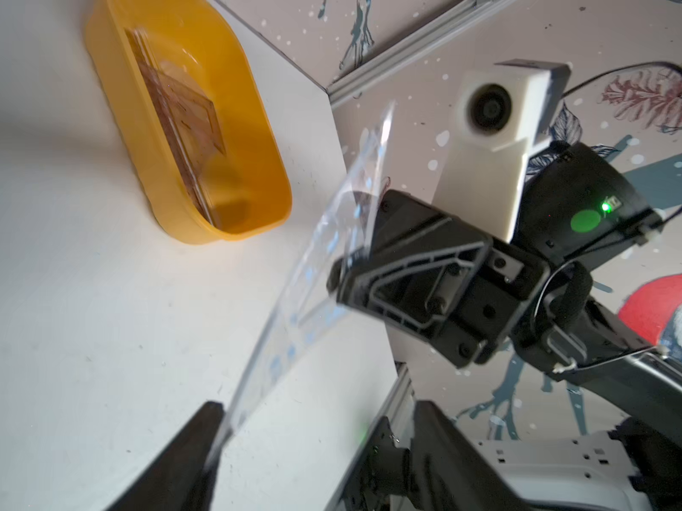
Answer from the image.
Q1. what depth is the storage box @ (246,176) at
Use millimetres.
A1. 373mm.

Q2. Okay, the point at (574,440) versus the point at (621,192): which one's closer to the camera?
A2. The point at (621,192).

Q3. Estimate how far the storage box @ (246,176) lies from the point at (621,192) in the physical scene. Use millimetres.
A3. 353mm.

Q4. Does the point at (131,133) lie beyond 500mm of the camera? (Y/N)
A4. N.

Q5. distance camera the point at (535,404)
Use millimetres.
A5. 701mm.

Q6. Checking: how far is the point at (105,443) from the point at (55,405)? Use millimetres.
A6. 44mm.

